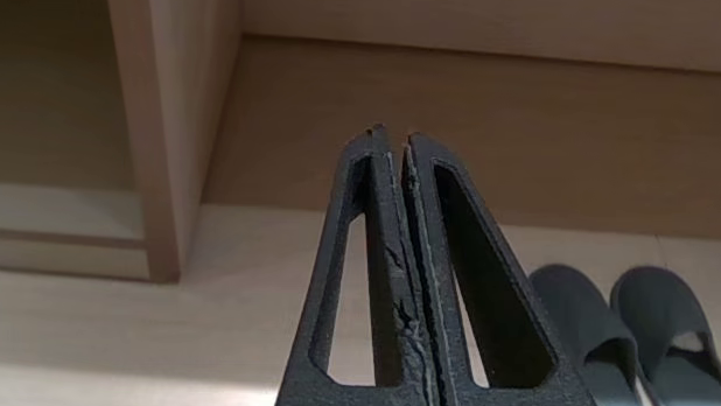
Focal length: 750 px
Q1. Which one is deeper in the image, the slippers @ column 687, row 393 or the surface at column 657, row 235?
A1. the surface at column 657, row 235

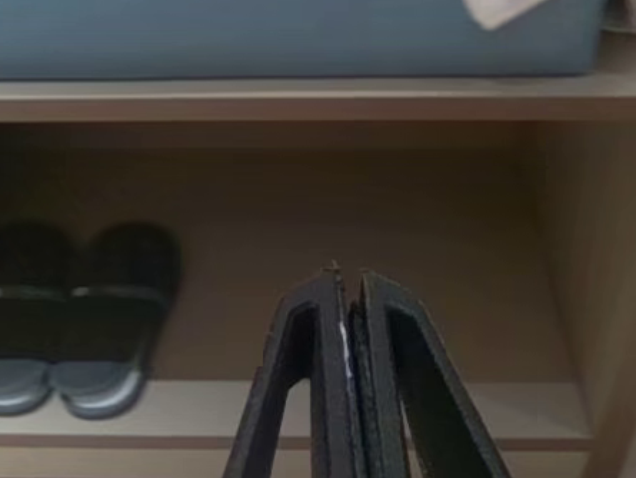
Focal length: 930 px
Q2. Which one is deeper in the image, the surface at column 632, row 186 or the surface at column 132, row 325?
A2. the surface at column 132, row 325

